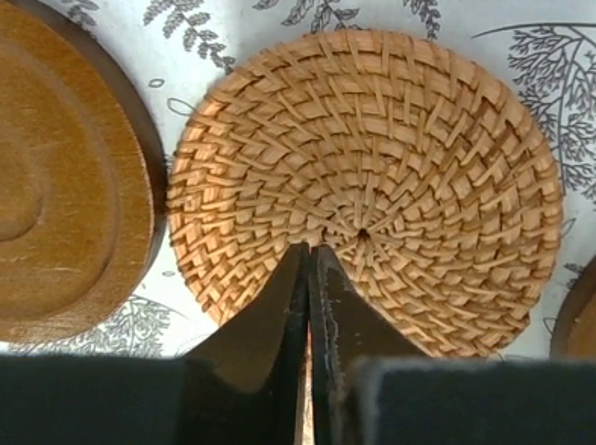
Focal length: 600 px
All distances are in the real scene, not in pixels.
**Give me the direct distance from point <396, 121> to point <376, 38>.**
21 millimetres

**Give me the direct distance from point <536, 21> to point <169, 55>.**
91 millimetres

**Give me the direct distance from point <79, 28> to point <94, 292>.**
76 millimetres

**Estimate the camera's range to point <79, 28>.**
153 millimetres

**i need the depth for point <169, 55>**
153 millimetres

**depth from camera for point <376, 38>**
138 millimetres

